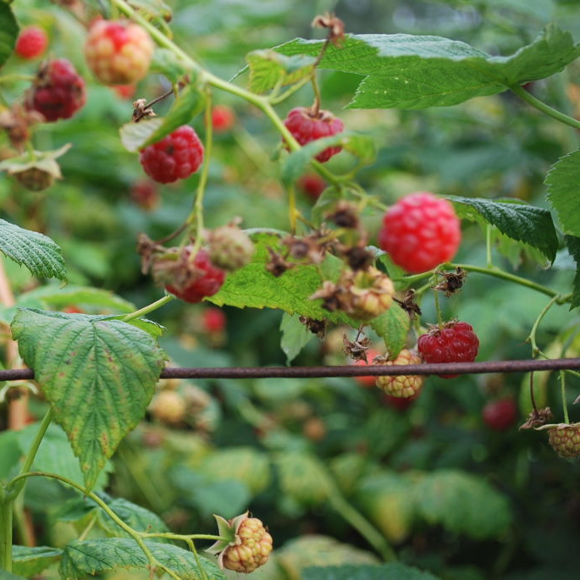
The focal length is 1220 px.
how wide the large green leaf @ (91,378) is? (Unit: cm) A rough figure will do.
Best guess: 4 cm.
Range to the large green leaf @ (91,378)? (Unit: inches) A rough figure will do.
It's about 13 in away.
